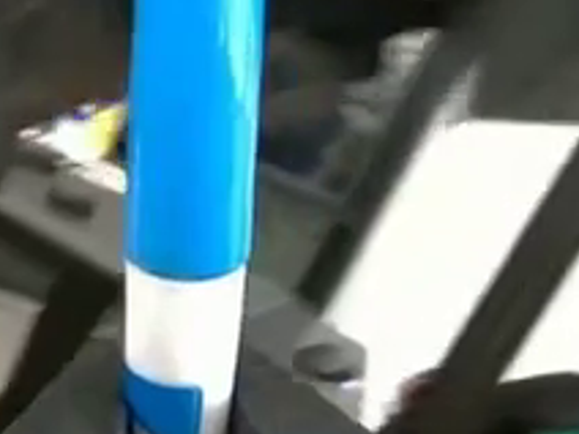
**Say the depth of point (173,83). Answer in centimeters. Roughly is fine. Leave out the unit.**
8

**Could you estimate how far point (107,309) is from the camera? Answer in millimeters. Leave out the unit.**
1054

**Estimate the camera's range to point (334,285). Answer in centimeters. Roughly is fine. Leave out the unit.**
338

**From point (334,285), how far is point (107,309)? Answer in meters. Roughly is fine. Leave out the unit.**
2.36

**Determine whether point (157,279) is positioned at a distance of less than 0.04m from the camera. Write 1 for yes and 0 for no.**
0

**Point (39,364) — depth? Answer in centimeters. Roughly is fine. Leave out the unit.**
109

